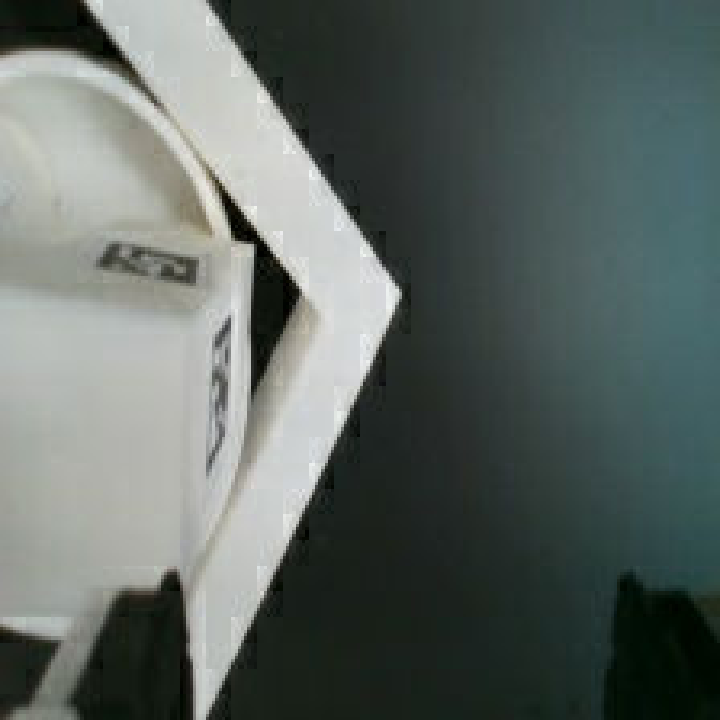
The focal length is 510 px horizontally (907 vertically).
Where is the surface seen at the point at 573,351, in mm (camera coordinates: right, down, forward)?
(97, -1, 237)

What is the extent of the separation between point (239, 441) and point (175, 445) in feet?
0.219

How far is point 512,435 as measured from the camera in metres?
0.236

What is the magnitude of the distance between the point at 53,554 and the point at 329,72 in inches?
4.96

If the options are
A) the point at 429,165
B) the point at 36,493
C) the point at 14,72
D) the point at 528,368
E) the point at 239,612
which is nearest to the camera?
the point at 36,493

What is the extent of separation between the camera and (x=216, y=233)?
0.156m

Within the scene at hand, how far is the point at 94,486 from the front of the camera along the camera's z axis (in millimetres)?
95

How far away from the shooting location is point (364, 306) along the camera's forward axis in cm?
17.1

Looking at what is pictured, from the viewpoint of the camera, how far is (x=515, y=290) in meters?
0.222

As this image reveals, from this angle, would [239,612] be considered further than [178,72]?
Yes

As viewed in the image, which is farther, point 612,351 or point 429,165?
point 612,351

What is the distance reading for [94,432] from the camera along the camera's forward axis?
94mm

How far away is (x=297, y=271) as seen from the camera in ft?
0.530

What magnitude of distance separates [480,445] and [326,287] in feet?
0.326

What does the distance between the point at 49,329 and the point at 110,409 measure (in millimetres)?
13

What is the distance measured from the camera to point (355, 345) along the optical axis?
17.2 centimetres

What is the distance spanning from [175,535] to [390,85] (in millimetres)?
127

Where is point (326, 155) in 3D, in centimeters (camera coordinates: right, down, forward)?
(-1.4, -4.1, 18.8)

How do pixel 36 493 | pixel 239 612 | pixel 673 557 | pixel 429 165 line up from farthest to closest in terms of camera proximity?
pixel 673 557 > pixel 429 165 > pixel 239 612 > pixel 36 493

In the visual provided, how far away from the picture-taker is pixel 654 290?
24.4cm

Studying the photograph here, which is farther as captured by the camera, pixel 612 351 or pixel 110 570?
pixel 612 351

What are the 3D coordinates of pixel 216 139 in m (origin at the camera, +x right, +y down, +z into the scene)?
(-0.043, -0.035, 0.148)

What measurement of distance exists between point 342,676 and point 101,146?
158 millimetres
